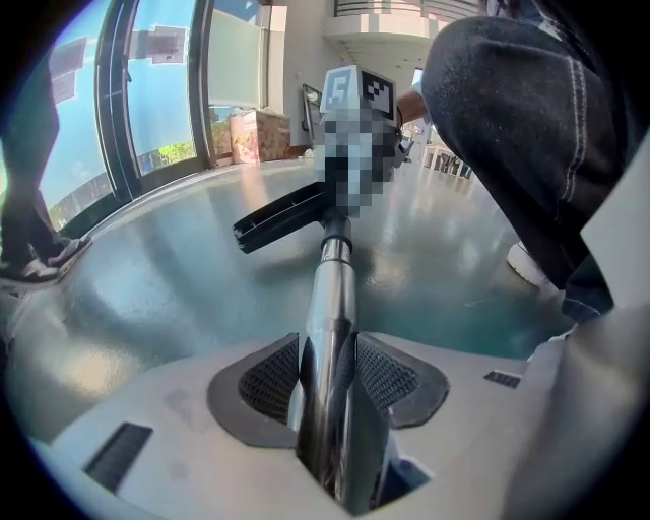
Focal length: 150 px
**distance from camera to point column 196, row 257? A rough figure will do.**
Roughly 0.22 meters from the viewpoint.

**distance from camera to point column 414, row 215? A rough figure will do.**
Roughly 0.39 meters from the viewpoint.

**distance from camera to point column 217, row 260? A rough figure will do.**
Roughly 0.22 meters from the viewpoint.

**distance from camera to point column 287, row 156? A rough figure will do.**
Roughly 1.66 meters from the viewpoint.

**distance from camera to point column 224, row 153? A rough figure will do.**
Roughly 1.28 meters from the viewpoint.

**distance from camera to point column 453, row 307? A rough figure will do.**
Roughly 0.16 meters from the viewpoint.

